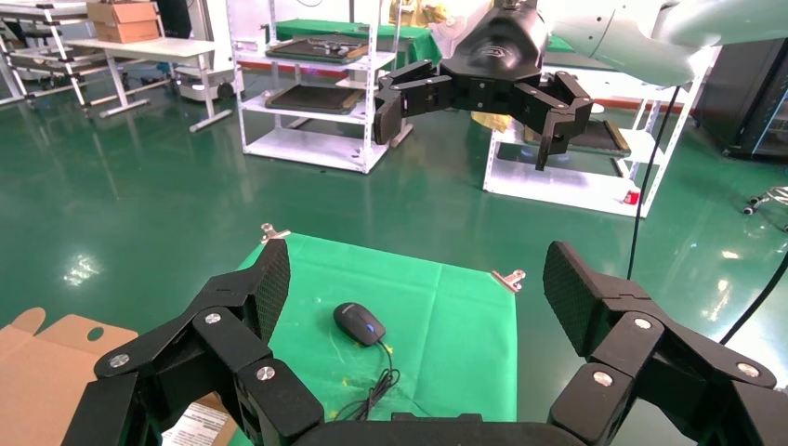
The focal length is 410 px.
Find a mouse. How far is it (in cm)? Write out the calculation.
Location: (360, 324)
Edge pixels: (339, 304), (376, 341)
Size in pixels = √((376 - 339)² + (341 - 304)²) = 52 px
Physical size ≈ 9.5 cm
Distance = focal length · physical size / size in pixels = 410 · 9.5 / 52 = 74.9 cm
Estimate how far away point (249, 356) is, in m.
0.092
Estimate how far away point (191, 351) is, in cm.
10.2
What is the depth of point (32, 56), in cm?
333.1
